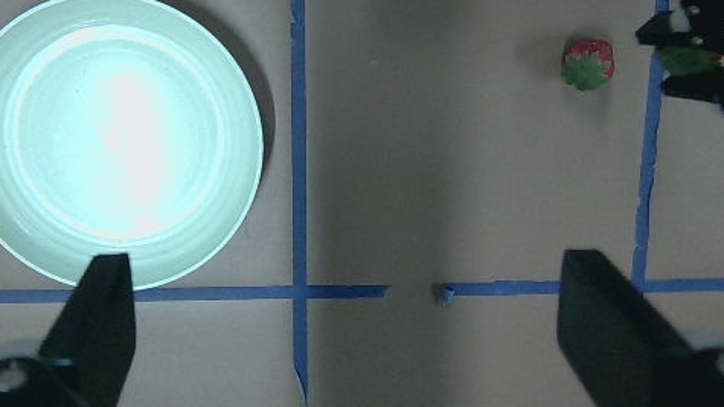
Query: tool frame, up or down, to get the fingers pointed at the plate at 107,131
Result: down
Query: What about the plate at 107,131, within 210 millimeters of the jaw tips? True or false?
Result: false
